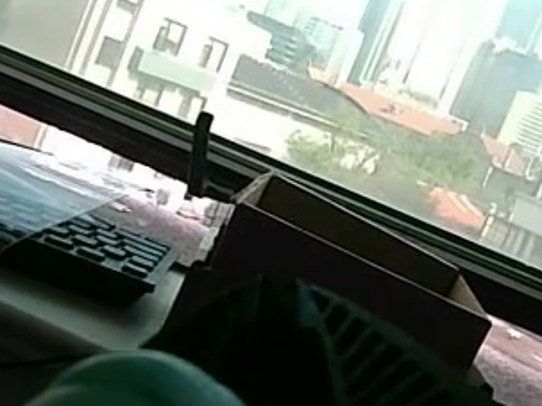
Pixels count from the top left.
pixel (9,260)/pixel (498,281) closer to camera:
pixel (9,260)
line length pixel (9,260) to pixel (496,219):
62.8 cm
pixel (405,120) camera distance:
93.3 cm
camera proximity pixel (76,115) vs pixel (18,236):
pixel (18,236)
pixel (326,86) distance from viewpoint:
93.5 cm
